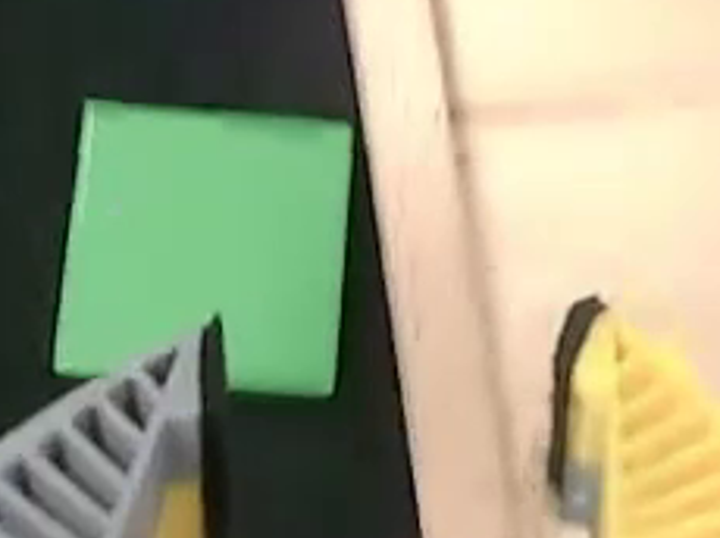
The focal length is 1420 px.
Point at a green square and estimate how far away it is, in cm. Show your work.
Location: (205, 242)
Opposite edges: (66, 236), (346, 262)
Apparent size = sqrt((346 - 66)^2 + (262 - 236)^2) = 281 px
Real size: about 3.5 cm
Depth = focal length * real size / apparent size = 1420 * 3.5 / 281 = 17.7 cm
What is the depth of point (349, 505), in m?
0.179
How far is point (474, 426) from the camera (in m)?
0.179
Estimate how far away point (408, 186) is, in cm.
18.6
